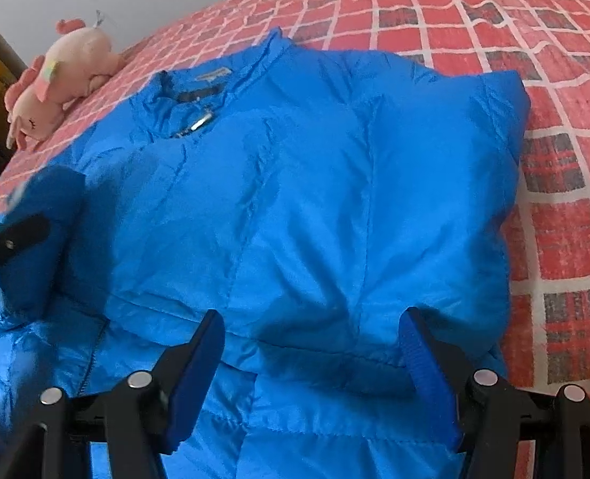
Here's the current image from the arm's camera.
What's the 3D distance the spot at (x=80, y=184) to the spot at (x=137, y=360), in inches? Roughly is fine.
6 in.
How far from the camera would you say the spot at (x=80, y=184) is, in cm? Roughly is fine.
23 cm.
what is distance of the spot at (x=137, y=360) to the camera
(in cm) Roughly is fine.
16 cm.
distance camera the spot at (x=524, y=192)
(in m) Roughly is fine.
0.14 m.
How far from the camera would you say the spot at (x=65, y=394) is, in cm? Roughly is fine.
7 cm.
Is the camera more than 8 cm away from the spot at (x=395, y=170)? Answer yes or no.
Yes.
